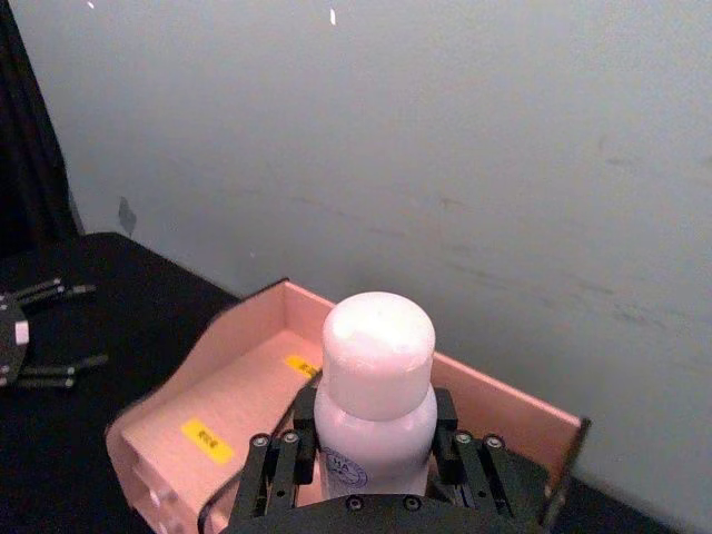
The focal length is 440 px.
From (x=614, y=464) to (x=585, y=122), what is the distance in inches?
11.45

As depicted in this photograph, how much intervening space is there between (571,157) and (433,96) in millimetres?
117

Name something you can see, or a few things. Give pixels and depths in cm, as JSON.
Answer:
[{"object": "bottle", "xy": [373, 379], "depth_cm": 12.0}]

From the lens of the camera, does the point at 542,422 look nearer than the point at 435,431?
No

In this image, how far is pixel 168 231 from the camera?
711 millimetres

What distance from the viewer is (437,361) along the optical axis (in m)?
0.328

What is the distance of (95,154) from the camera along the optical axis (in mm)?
767

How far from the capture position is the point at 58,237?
903mm

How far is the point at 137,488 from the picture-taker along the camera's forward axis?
350 millimetres

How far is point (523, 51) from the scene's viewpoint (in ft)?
0.987

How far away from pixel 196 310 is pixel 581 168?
0.506 metres

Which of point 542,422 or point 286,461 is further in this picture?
point 542,422

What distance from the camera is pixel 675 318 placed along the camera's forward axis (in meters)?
0.307

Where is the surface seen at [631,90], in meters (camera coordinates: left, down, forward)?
(-0.175, -0.111, 0.273)

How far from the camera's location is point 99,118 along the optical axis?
2.325 ft

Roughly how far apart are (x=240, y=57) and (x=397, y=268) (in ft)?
0.923

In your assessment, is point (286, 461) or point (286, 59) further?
point (286, 59)

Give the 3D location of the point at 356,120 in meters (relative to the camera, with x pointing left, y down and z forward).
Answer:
(-0.003, -0.137, 0.408)
